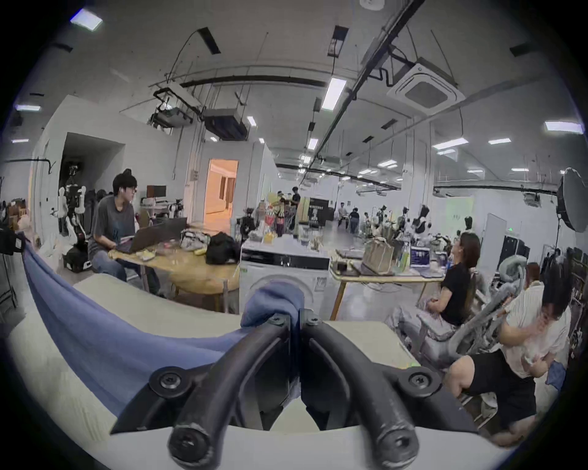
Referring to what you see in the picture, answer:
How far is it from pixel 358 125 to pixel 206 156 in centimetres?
639.8

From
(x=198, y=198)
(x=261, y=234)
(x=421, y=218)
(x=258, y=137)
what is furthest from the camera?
(x=258, y=137)

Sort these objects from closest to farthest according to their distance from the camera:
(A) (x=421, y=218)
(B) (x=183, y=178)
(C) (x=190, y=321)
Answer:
(C) (x=190, y=321), (A) (x=421, y=218), (B) (x=183, y=178)

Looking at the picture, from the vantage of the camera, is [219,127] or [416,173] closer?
[219,127]

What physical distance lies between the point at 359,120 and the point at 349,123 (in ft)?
1.758

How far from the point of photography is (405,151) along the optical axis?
5316 mm

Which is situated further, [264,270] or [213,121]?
[213,121]

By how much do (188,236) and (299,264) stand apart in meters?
0.823

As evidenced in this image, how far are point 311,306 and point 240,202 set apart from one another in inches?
207.72

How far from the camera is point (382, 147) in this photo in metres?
6.502

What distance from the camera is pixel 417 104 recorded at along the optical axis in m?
1.938

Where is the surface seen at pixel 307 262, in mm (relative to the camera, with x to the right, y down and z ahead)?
(88, 178, 1102)

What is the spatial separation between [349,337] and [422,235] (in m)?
3.523

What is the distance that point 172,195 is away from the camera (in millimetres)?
4773

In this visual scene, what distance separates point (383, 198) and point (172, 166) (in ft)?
26.249

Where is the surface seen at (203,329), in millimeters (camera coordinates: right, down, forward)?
(-413, 434, 655)

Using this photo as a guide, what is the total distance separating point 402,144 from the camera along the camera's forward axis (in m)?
5.360

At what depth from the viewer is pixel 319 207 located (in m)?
6.633

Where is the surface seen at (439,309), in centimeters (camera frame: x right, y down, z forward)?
(88.2, 45.3, 74.8)

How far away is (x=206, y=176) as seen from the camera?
5.450m

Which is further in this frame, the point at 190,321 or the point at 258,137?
the point at 258,137

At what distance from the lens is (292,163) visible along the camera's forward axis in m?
7.671

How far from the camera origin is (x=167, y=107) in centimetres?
321.0
